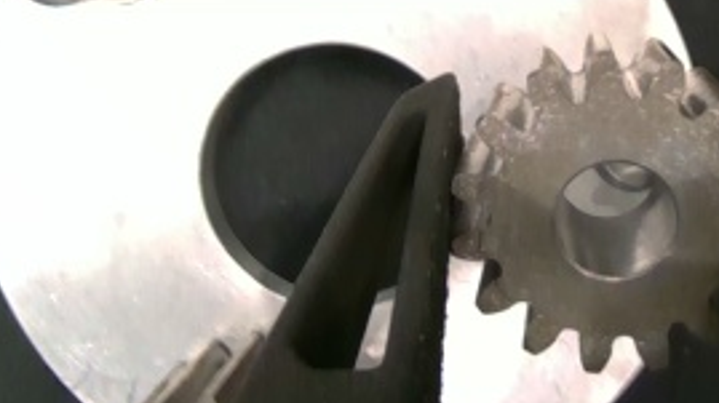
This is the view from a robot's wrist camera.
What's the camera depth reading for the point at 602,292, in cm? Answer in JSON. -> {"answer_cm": 10.3}
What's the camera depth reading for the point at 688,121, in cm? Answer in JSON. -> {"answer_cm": 9.6}
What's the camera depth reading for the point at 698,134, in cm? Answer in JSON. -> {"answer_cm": 9.7}
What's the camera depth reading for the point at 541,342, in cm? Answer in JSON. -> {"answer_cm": 10.6}
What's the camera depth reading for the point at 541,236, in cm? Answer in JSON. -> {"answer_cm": 10.3}
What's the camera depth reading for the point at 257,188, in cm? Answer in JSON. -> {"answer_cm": 17.7}
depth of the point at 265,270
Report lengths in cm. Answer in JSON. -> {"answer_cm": 17.9}
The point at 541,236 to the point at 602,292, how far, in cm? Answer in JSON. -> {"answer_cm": 1.0}
